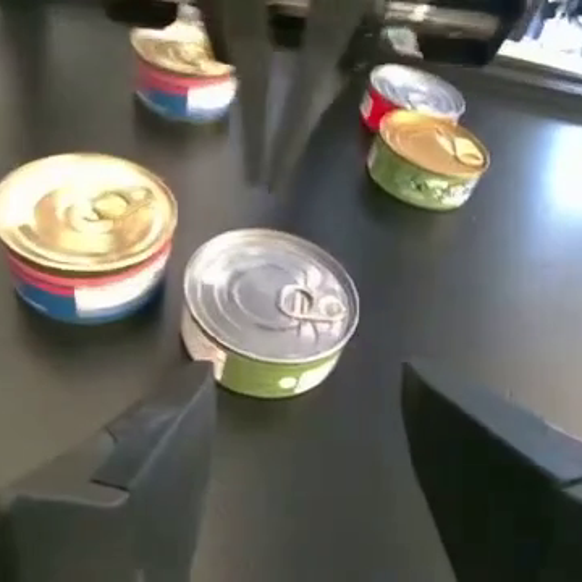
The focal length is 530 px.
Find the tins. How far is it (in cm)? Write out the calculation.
Location: (270, 312)
Edges: (269, 230), (269, 398)
Size in the image = 398 - 230 = 168 px
Physical size ≈ 8.0 cm
Distance = focal length · physical size / size in the image = 530 · 8.0 / 168 = 25.2 cm
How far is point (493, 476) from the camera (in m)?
0.071
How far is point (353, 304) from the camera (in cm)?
24.4
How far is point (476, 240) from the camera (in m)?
0.383
